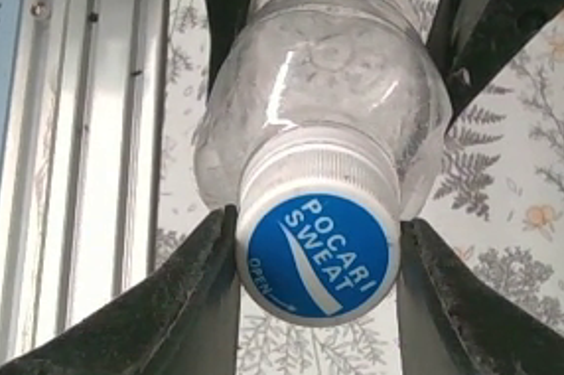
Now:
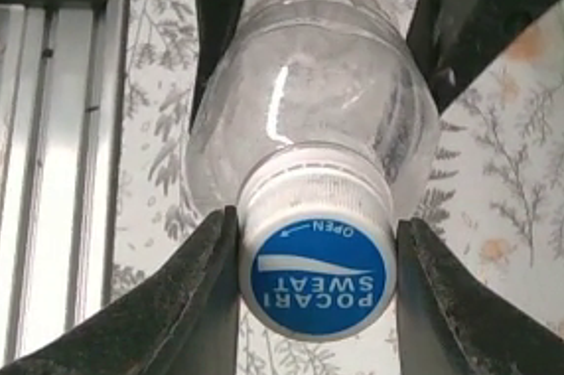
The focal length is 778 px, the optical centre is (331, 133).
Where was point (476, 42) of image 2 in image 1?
[490, 40]
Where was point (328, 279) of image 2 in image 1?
moved
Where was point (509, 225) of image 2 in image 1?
[555, 191]
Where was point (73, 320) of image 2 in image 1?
[121, 282]
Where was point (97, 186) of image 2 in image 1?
[142, 151]
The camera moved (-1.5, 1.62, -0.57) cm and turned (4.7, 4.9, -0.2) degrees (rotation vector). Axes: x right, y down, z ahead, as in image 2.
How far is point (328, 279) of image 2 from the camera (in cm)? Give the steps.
In image 1: it moved, so can't triangulate
Estimated depth ≈ 11.4 cm
